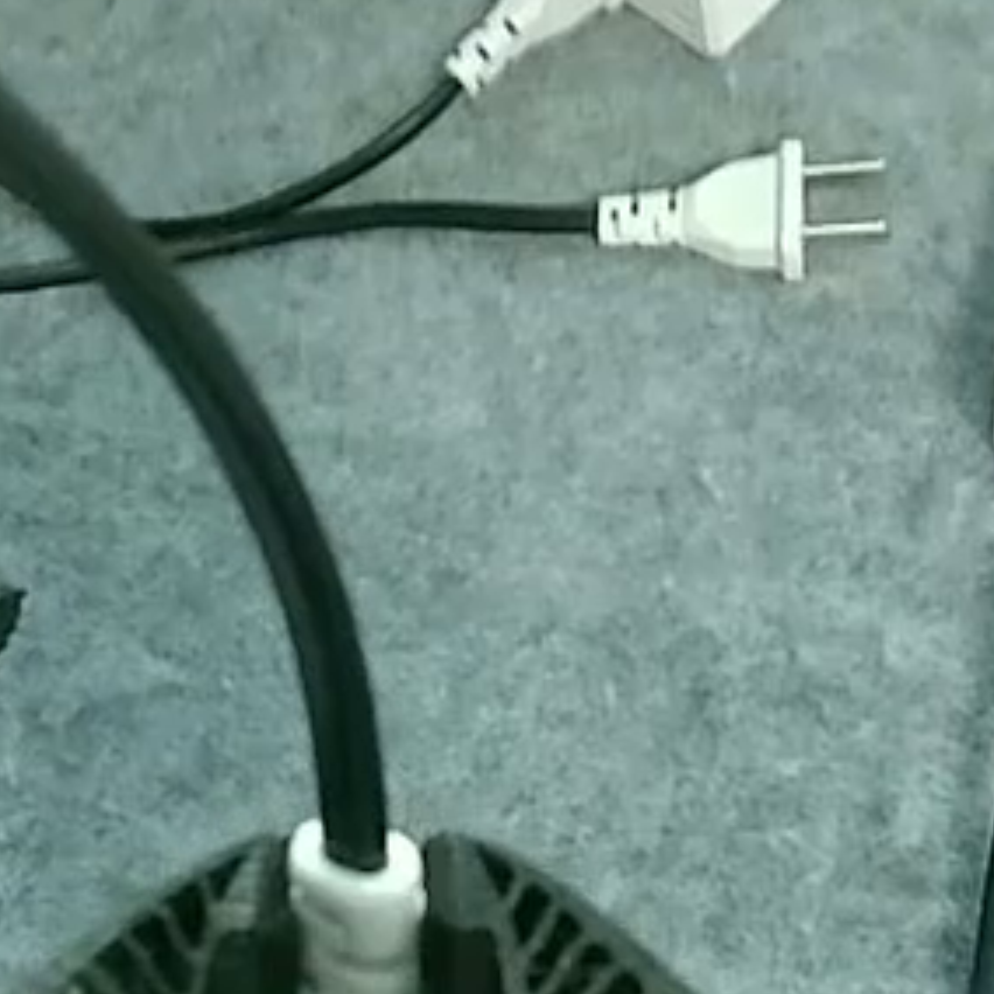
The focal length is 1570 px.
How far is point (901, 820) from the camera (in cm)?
25.5
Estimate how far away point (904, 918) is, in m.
0.251
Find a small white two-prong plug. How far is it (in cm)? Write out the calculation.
Pixel: (747, 218)
Endpoints: (728, 161), (762, 268)
Size in the image = sqrt((762 - 728)^2 + (268 - 161)^2) = 112 px
Actual size ≈ 2.1 cm
Distance from the camera = focal length * actual size / size in the image = 1570 * 2.1 / 112 = 29.4 cm
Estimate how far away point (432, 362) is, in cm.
29.8
